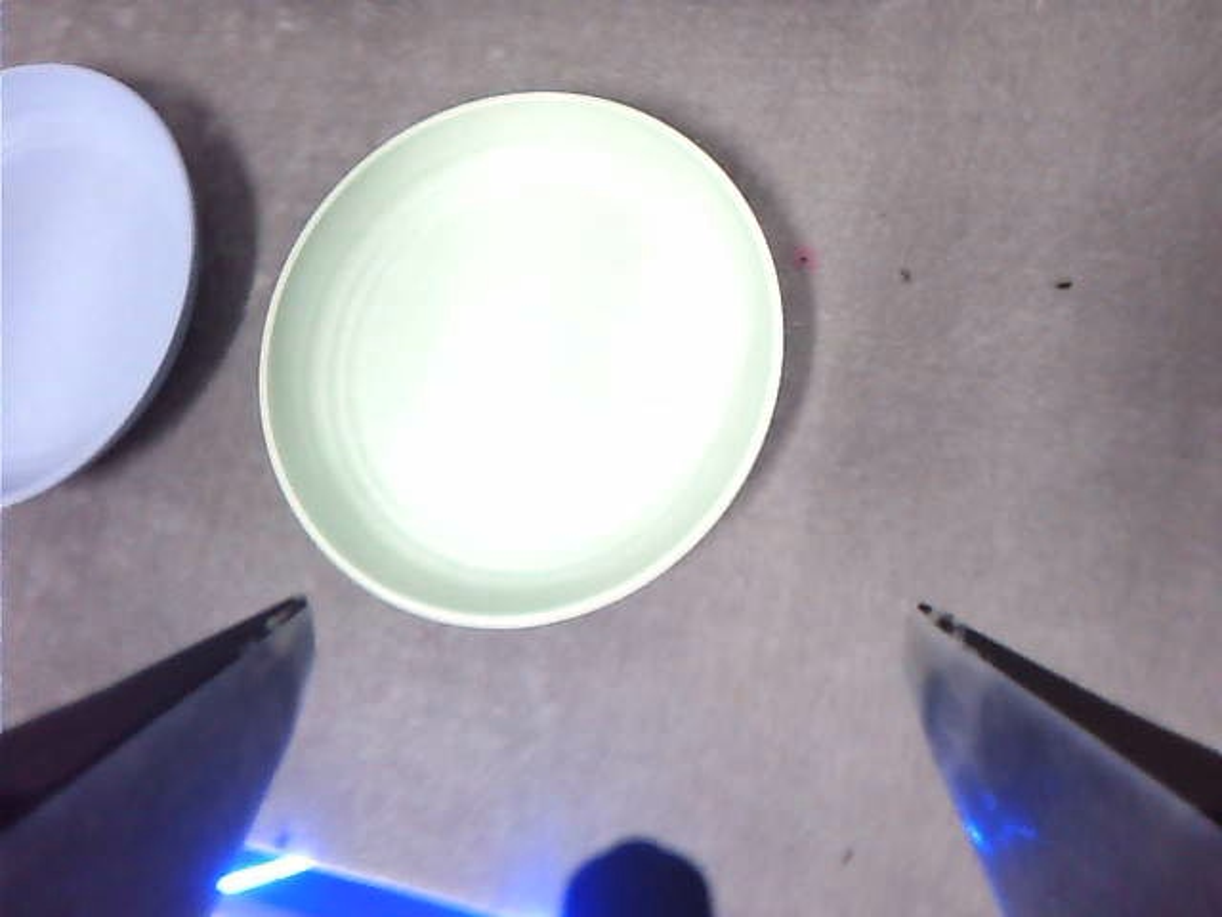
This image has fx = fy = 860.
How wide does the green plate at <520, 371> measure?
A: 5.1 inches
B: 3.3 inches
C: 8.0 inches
C
